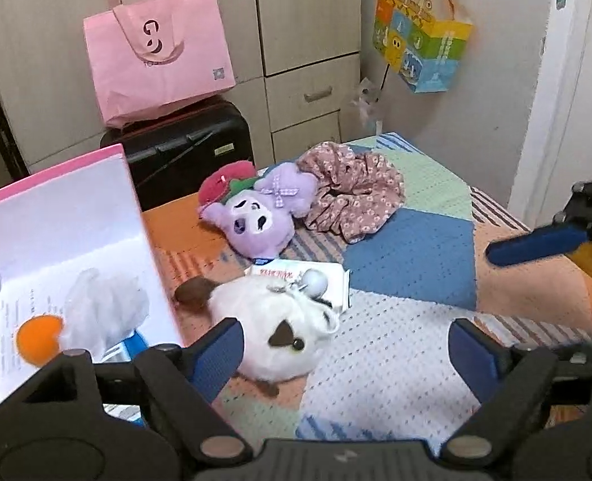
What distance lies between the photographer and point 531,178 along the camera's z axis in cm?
88.3

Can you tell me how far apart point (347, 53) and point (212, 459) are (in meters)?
1.312

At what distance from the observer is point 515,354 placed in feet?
0.330

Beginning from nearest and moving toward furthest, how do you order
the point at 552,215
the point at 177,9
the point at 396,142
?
the point at 396,142 → the point at 177,9 → the point at 552,215

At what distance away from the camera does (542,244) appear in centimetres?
19.4

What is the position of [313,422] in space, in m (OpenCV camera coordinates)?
(0.009, 0.124, 0.270)

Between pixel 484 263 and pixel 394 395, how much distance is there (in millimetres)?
160

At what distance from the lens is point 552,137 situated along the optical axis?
81.8cm

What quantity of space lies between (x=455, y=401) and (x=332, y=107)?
3.838ft

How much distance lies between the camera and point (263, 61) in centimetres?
108.0

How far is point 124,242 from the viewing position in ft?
1.365

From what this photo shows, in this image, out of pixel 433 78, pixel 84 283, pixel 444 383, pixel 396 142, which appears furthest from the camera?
pixel 433 78

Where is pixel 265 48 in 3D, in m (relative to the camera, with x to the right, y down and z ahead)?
(-0.091, -0.519, 1.059)

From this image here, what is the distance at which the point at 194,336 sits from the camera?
0.330m

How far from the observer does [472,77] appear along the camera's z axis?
0.858 m

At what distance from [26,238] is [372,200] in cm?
34.4

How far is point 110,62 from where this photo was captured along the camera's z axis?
2.561 feet

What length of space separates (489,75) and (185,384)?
0.937 meters

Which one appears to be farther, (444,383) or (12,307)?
(12,307)

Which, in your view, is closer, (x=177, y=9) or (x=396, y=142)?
(x=396, y=142)

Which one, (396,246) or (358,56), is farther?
(358,56)

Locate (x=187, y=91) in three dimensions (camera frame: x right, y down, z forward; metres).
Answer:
(-0.243, -0.321, 0.860)

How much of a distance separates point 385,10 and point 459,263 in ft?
2.632
